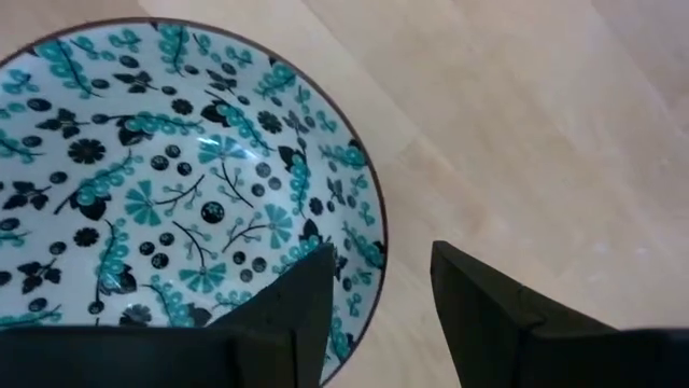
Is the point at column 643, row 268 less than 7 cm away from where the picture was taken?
no
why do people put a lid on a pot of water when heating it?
so it boils faster
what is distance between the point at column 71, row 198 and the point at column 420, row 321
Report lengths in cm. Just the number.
15.4
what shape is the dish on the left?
round
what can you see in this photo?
a patterned dish, a light wooden surface and black gripper fingers
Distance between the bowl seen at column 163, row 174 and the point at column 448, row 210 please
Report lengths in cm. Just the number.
12.2
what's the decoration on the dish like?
teal and black flowers, sprigs and dots
